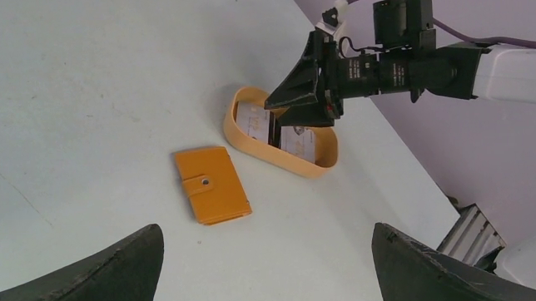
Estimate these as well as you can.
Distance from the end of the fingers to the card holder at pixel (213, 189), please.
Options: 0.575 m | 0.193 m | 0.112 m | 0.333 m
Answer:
0.333 m
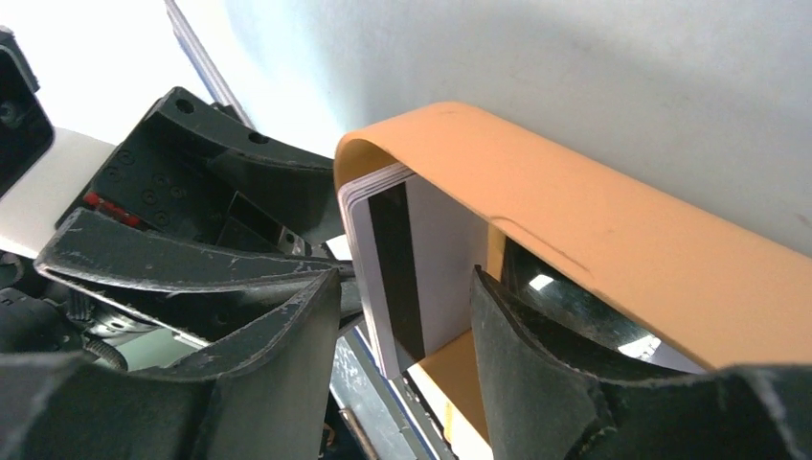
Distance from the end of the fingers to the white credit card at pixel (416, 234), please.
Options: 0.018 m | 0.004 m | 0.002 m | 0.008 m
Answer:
0.018 m
